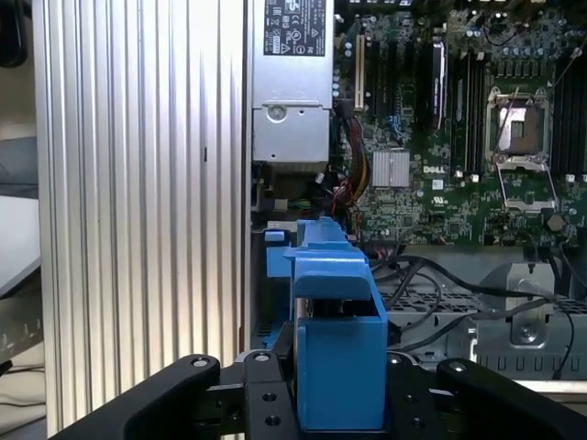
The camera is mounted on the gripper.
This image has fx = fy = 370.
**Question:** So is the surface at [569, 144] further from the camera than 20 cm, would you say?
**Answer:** yes

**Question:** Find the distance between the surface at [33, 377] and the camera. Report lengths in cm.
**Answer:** 59.2 cm

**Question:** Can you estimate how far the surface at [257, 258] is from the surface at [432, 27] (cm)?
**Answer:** 34.1 cm

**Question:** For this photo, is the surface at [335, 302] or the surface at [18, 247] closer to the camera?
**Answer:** the surface at [335, 302]

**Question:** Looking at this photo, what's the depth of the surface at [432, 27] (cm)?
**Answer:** 42.6 cm

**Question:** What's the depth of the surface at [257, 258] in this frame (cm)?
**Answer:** 34.3 cm

